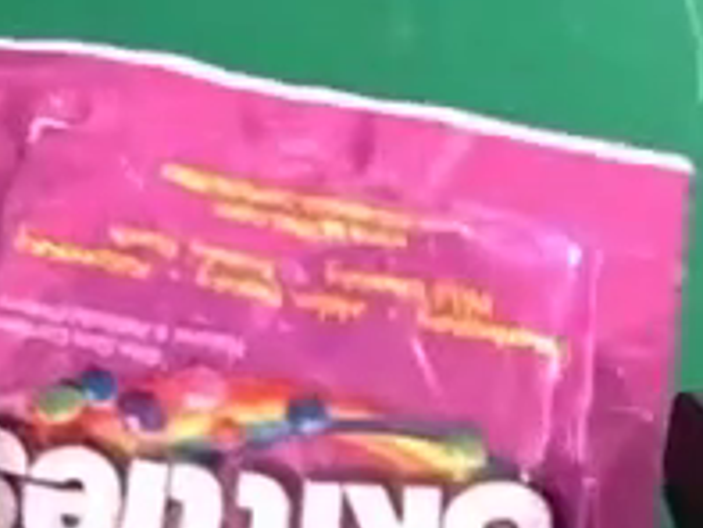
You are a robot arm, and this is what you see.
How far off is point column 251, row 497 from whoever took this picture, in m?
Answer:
Approximately 0.102 meters.
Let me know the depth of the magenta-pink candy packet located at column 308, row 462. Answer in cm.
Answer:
10.3 centimeters, roughly.
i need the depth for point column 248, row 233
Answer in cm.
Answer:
Somewhere near 11.1 centimeters.
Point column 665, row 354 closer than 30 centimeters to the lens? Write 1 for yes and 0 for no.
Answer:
1
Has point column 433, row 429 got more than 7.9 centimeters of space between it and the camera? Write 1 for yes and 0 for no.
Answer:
1
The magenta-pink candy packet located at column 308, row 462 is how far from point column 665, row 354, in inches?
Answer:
Straight line: 1.4 inches.
